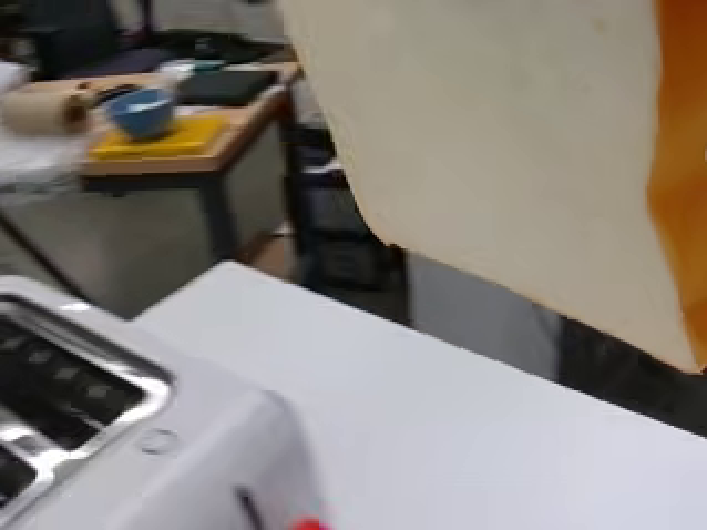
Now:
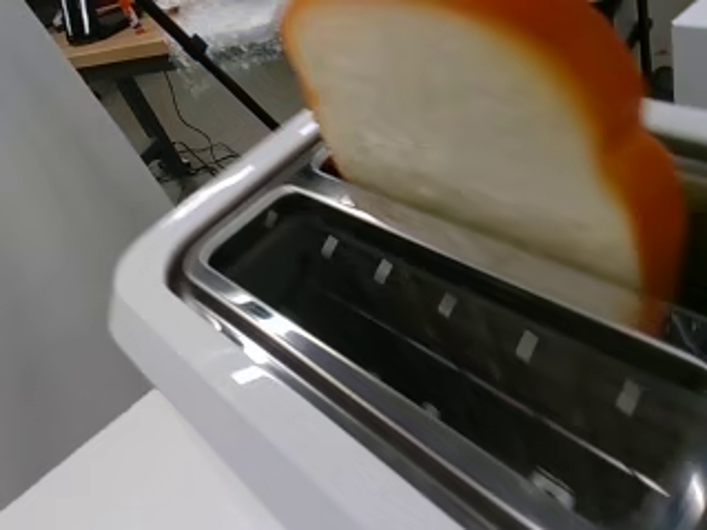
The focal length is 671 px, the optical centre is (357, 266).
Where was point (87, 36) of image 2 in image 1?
out of view
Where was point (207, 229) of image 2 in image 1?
out of view
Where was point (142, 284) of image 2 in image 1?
out of view
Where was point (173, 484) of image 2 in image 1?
out of view
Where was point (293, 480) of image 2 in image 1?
out of view
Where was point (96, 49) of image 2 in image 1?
out of view
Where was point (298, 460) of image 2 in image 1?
out of view
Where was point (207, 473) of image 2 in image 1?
out of view
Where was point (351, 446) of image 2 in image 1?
out of view
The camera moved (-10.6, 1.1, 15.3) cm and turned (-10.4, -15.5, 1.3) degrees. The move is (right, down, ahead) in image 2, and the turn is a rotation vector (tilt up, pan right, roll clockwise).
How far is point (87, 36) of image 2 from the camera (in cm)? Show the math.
Same point in image 1: out of view, so can't triangulate
Depth ≈ 140.3 cm
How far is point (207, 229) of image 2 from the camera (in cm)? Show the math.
Same point in image 1: out of view, so can't triangulate
Depth ≈ 21.8 cm
